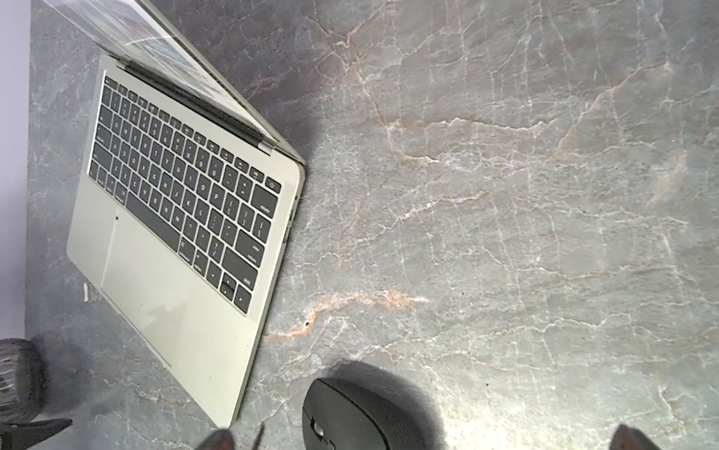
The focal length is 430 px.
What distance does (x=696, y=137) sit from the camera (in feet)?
0.564

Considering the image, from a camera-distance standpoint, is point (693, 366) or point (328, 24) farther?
point (328, 24)

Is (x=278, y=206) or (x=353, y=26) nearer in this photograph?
(x=353, y=26)

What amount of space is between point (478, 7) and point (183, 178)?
28.3cm

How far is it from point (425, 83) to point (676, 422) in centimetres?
20.9

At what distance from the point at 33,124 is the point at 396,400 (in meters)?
0.592

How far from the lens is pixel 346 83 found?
0.294 m

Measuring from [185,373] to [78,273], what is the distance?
224mm

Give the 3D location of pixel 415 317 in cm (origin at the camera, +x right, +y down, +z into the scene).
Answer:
(3.7, 5.2, 26.5)

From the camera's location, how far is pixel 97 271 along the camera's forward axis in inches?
19.79

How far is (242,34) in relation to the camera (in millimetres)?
358

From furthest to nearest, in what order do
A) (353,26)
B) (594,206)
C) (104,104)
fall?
1. (104,104)
2. (353,26)
3. (594,206)

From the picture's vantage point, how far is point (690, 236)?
0.572ft

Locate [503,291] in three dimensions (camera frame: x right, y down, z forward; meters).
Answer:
(0.081, 0.034, 0.230)

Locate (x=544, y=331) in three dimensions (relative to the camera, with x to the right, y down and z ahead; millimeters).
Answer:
(98, 52, 216)

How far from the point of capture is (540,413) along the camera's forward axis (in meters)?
0.219

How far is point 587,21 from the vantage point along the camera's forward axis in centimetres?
19.9

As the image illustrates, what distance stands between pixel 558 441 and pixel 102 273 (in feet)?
1.534

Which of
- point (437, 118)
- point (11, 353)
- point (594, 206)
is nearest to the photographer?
point (594, 206)

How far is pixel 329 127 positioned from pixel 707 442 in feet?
0.873

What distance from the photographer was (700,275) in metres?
0.173

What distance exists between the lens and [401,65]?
266 mm

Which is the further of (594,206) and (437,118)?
(437,118)
